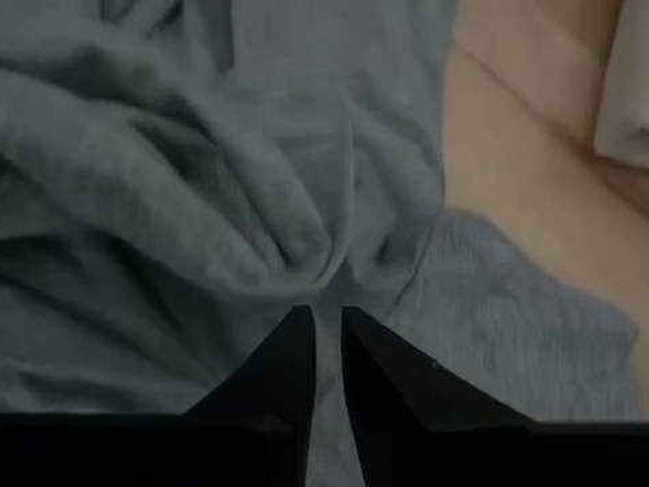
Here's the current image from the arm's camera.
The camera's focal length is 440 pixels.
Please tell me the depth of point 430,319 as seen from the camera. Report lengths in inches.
7 in
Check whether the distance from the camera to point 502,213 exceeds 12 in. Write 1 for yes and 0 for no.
0
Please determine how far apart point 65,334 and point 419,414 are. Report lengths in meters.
0.14 m
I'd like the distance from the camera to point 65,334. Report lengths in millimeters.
152 mm
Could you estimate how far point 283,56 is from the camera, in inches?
8 in
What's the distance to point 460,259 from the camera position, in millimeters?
180 mm
